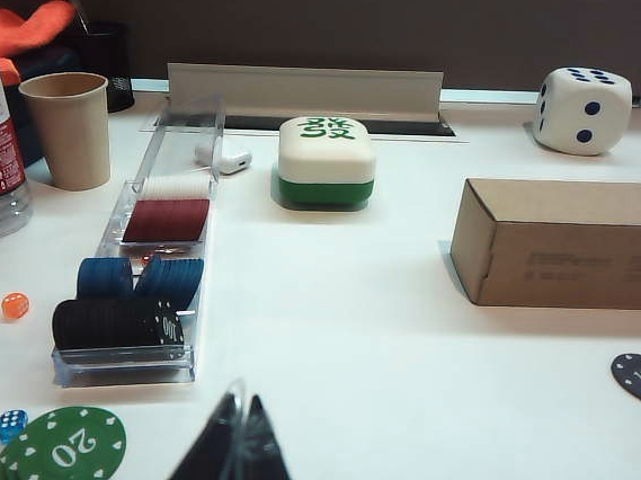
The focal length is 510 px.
**Question:** In a straight line, how far is the brown cardboard box at pixel <536, 243> from the fingertips? Use cm.
**Answer:** 29.0 cm.

